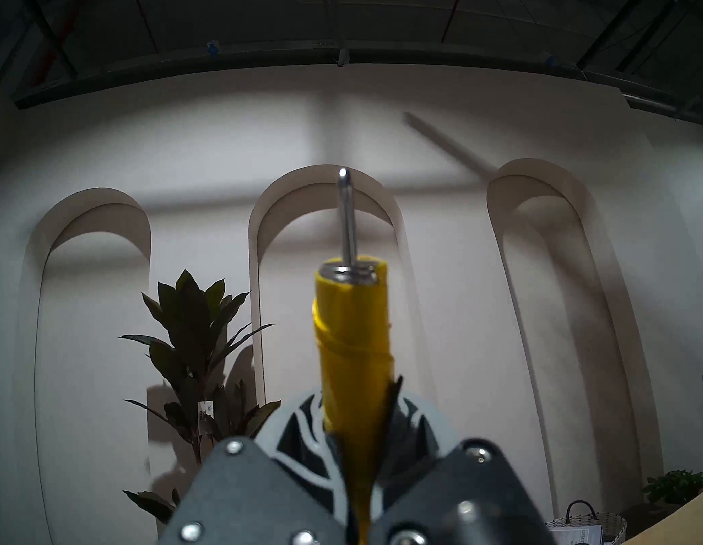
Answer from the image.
Q1. What is the true 3D distance from pixel 91,413 to pixel 421,232? Give it in m. Roughly is fine.
A1. ~1.9 m.

Q2. What is the true 3D distance from pixel 527,184 to pixel 147,7? Give it in m. Roughly is fine.
A2. ~4.0 m.

Q3. What is the true 3D distance from pixel 131,343 to pixel 239,28? Give it in m. Roughly is fine.
A3. ~3.5 m.

Q4. Is pixel 527,184 nearer the camera than pixel 239,28 is? Answer yes or no.
A4. Yes.

